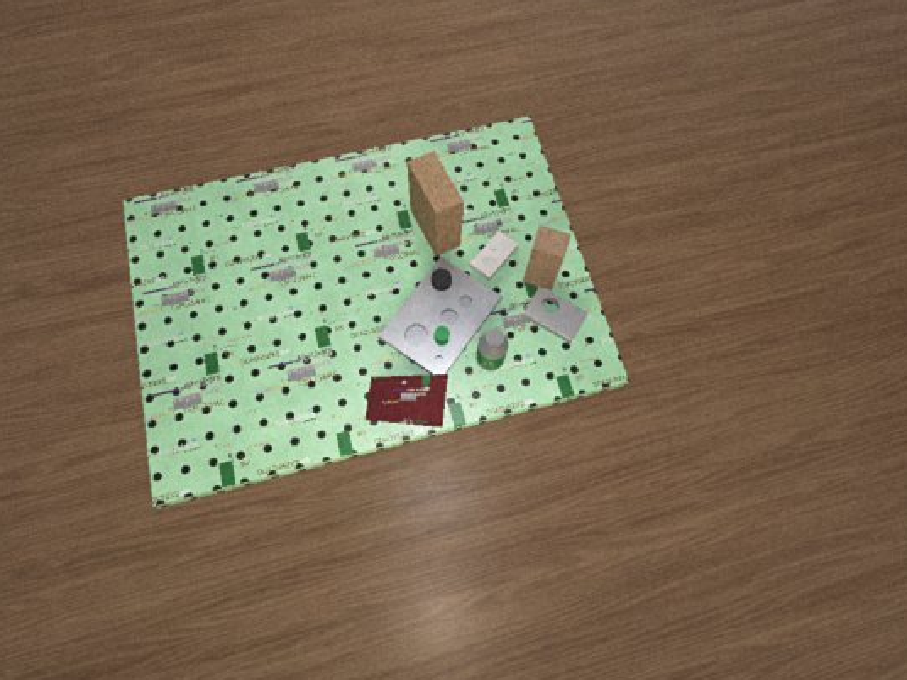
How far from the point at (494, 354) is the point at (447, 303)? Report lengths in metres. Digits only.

0.15

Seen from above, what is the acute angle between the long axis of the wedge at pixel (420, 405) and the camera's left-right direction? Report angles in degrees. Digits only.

5

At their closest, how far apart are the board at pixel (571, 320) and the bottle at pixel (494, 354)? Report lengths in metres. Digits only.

0.07

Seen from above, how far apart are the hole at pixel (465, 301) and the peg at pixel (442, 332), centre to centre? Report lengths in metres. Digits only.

0.08

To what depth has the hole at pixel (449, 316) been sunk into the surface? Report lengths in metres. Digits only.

0.01

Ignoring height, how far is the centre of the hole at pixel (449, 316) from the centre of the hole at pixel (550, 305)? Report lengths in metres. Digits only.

0.18

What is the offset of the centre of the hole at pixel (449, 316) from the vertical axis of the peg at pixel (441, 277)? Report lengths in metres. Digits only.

0.07

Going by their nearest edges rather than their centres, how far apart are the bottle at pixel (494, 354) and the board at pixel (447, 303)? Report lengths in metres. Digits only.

0.02

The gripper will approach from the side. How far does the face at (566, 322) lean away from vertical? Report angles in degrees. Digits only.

90

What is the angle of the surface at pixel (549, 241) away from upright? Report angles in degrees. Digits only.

90

